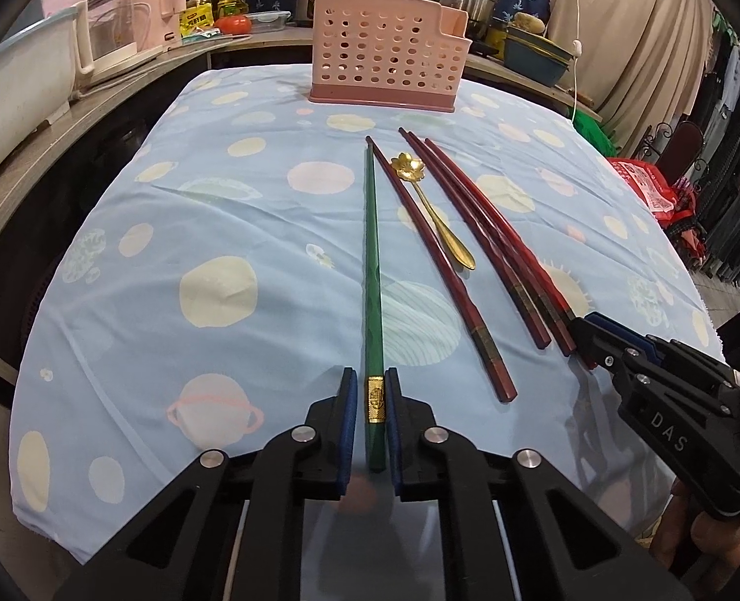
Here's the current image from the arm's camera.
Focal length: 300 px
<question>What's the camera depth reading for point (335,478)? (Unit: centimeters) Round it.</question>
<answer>About 6cm from the camera.</answer>
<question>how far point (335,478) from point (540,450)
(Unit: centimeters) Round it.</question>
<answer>Estimated: 11cm.</answer>
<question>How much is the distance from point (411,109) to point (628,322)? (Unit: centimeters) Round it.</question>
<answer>I'd say 32cm.</answer>
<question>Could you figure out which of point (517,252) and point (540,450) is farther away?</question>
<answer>Point (517,252) is further.</answer>
